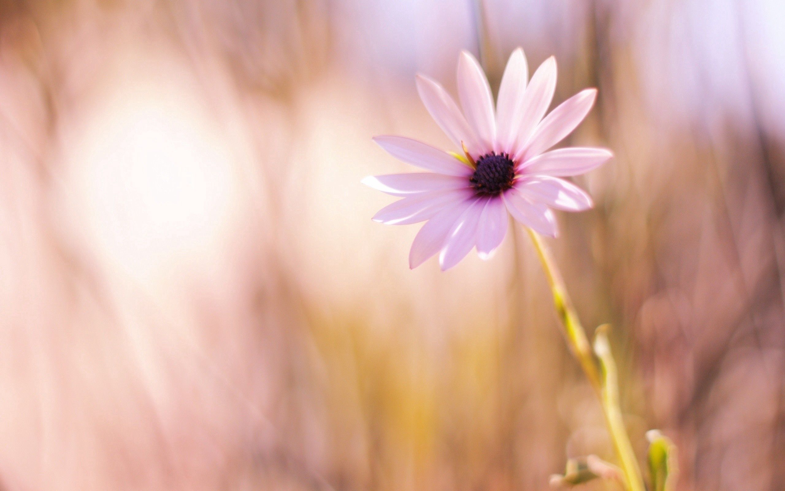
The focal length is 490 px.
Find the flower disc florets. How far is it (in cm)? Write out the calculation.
Pixel: (493, 174)
Endpoints: (475, 190), (511, 159)
Span in the image = √((511 − 475)² + (190 − 159)²) = 48 px
Real span ≈ 1.2 cm
Distance from the camera = focal length × real span ÷ span in the image = 490 × 1.2 ÷ 48 = 12.2 cm
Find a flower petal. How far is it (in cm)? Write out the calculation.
Pixel: (510, 100)
Endpoints: (502, 152), (519, 48)
Span in the image = √((519 − 502)² + (152 − 48)²) = 105 px
Real span ≈ 2.3 cm
Distance from the camera = focal length × real span ÷ span in the image = 490 × 2.3 ÷ 105 = 10.7 cm
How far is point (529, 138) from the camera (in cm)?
11.0
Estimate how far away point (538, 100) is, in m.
0.105
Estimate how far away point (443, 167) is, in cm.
11.7
